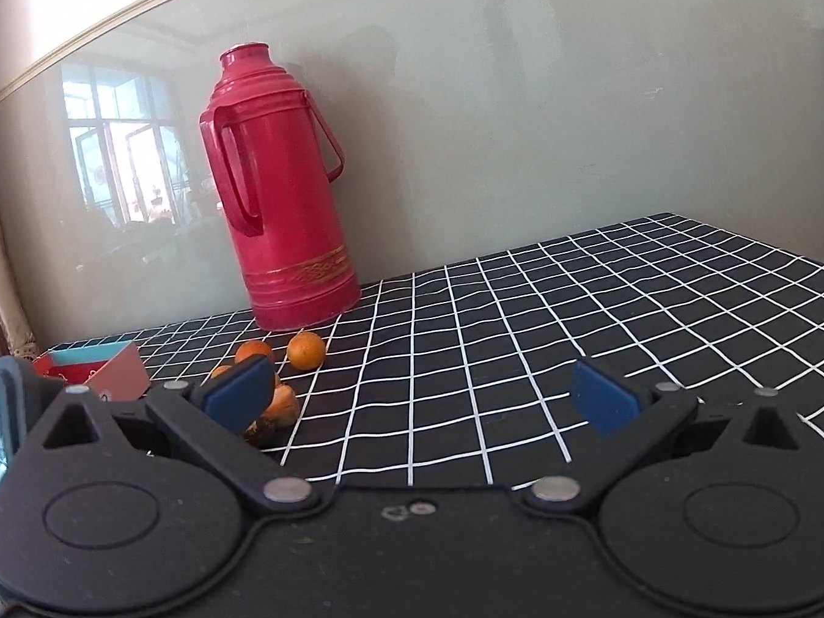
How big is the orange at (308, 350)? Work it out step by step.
Physical size ≈ 3.8 cm
Opposite edges: (286, 350), (326, 350)
Apparent size = 326 - 286 = 40 px
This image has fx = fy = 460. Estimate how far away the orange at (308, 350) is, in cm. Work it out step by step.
Distance = focal length * physical size / apparent size = 460 * 3.8 / 40 = 43.7 cm
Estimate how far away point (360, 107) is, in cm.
61.8
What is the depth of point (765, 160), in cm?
64.2
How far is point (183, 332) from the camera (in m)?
0.596
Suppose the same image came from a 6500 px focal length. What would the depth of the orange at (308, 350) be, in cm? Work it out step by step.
Distance = focal length * physical size / apparent size = 6500 * 3.8 / 40 = 617.5 cm
